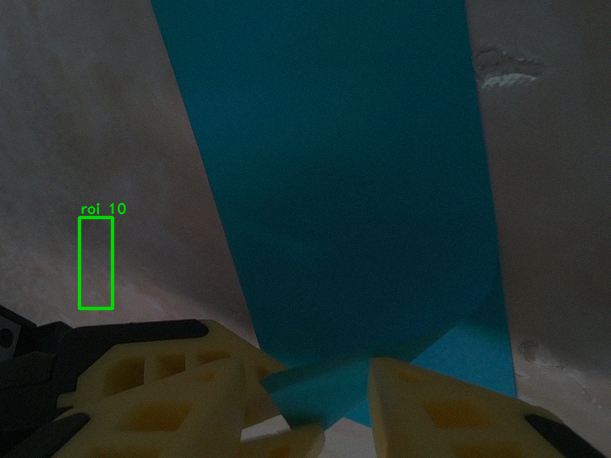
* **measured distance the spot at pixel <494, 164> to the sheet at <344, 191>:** 4.1 centimetres
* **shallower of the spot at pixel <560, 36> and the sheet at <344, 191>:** The spot at pixel <560, 36>
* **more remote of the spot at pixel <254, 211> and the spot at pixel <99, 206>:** The spot at pixel <99, 206>
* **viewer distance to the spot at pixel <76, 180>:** 20.7 centimetres
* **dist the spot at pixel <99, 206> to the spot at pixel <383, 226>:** 16.5 centimetres
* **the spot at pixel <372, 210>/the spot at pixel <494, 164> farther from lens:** The spot at pixel <372, 210>
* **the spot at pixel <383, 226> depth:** 10.6 centimetres
